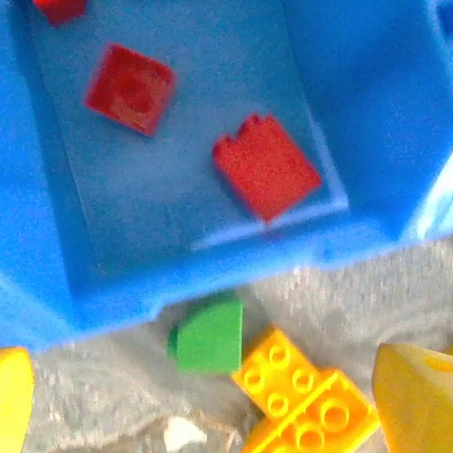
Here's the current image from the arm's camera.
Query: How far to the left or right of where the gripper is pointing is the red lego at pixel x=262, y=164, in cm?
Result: Best guess: 2.7 cm to the right.
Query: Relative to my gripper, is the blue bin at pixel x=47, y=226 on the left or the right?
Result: My answer: left.
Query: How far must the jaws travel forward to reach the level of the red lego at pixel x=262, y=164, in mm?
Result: 113 mm.
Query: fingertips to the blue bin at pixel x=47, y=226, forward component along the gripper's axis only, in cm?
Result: The blue bin at pixel x=47, y=226: 7.6 cm.
